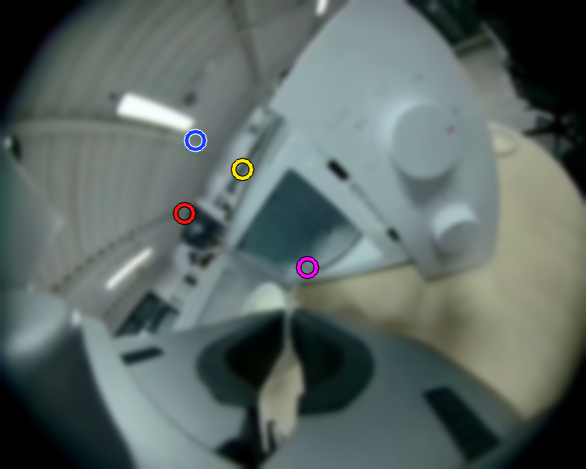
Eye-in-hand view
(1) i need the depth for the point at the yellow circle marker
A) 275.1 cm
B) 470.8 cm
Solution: A
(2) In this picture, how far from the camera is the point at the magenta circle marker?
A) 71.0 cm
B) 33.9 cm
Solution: B
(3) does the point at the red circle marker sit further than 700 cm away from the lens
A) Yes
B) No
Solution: B
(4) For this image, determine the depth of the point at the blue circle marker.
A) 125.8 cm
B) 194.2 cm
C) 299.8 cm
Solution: B
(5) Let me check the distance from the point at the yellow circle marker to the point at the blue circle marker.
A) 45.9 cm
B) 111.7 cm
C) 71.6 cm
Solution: B
